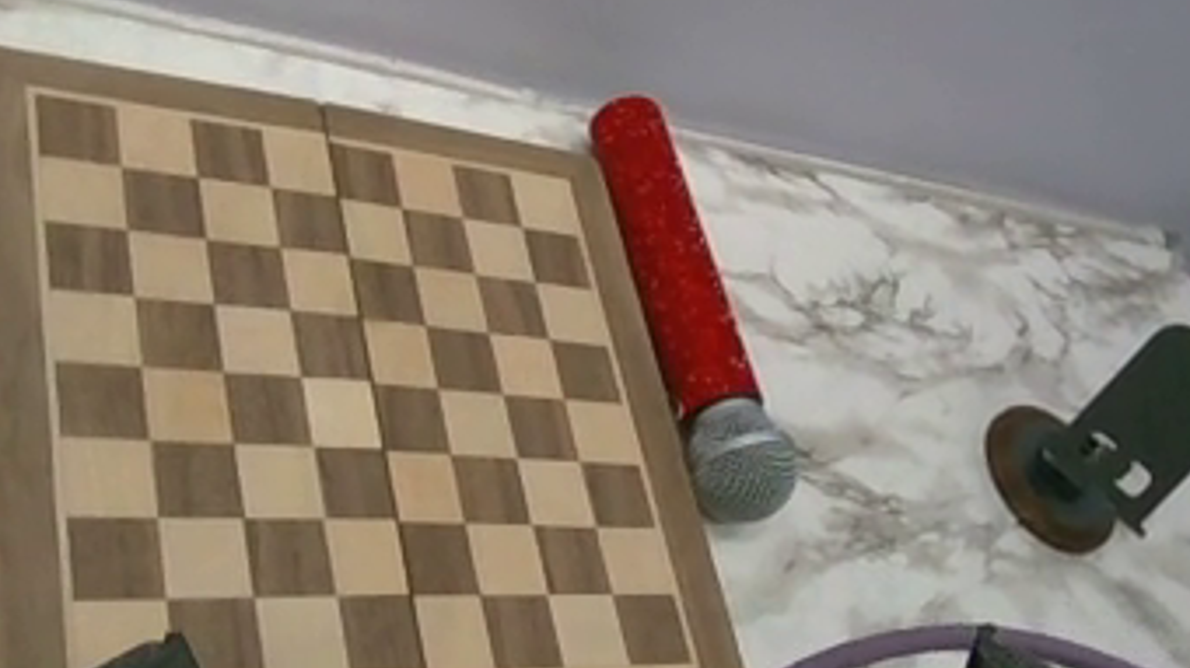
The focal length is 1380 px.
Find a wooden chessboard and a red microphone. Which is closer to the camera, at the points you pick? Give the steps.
Wooden chessboard: pixel (327, 417), depth ~ 52.5 cm
Red microphone: pixel (740, 452), depth ~ 60.5 cm
Comparison: 52.5 < 60.5
Answer: wooden chessboard
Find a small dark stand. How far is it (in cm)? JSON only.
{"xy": [1104, 470], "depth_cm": 72.1}
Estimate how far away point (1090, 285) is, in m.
0.912
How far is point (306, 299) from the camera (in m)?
0.546
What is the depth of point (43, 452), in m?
0.462
